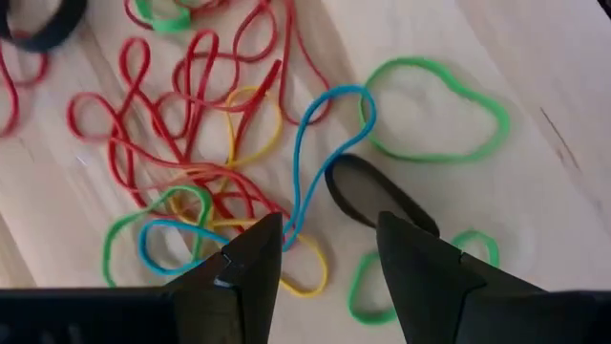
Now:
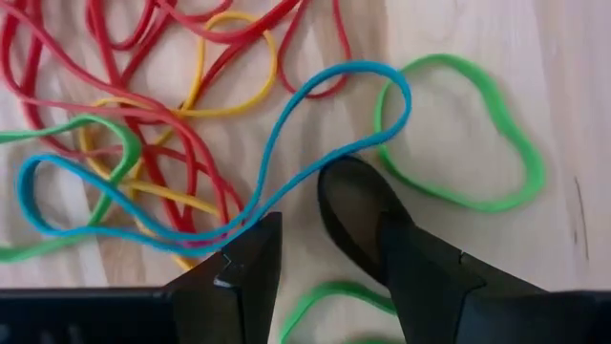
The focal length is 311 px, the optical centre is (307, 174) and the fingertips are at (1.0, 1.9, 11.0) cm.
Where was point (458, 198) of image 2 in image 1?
[446, 156]
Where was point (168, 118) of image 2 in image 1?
[221, 171]
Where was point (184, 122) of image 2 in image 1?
[233, 170]
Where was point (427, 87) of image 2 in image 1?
[391, 86]
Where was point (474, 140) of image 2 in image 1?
[443, 111]
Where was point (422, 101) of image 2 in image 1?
[391, 97]
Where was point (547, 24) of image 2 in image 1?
[468, 7]
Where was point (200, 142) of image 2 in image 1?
[247, 180]
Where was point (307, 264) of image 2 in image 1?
[349, 244]
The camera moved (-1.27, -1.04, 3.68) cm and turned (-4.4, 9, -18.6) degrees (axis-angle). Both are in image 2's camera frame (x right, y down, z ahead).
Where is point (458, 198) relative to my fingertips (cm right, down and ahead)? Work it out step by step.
Match in image 1: (446, 156)
Lens distortion: small
Without the rotation = (446, 156) rotated by (4.4, -9, 18.6) degrees = (394, 169)
Parallax in x = 394 - 458 = -64 px
Pixels from centre = 394 - 307 = 87 px
Depth = (focal length × move right - pixels from centre × move ahead) / parallax = (311 × (-1.27) - 87 × 3.68) / (-64) = (-394.97 - 320.16) / (-64) = -715.13 / (-64) = 11.2 cm
Right of the camera = (x - centre x) × depth / focal length = (458 - 307) × 11.2 / 311 = 5.4 cm
Down from the camera = (y - centre y) × depth / focal length = (198 - 174) × 11.2 / 311 = 0.9 cm
Offset = (right, down, depth) - fingertips = (5.4, 0.9, 11.2) - (1.0, 1.9, 11.0) = (4.4, -1.0, 0.2) cm
Would closing now pinch that exact spot? maybe
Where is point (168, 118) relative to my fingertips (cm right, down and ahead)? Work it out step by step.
Match in image 1: (221, 171)
Lens distortion: small
Without the rotation = (221, 171) rotated by (4.4, -9, 18.6) degrees = (175, 109)
Parallax in y = 109 - 118 = -9 px, too small to triangulate
Depth ≈ 10.2 cm
Right of the camera = (x - centre x) × depth / focal length = (168 - 307) × 10.2 / 311 = -4.6 cm
Down from the camera = (y - centre y) × depth / focal length = (118 - 174) × 10.2 / 311 = -1.8 cm
Offset = (right, down, depth) - fingertips = (-4.6, -1.8, 10.2) - (1.0, 1.9, 11.0) = (-5.6, -3.7, -0.8) cm
Would closing now pinch that exact spot? no
